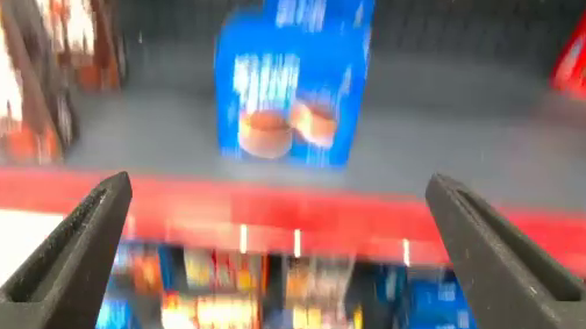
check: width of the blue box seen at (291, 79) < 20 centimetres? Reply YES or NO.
YES
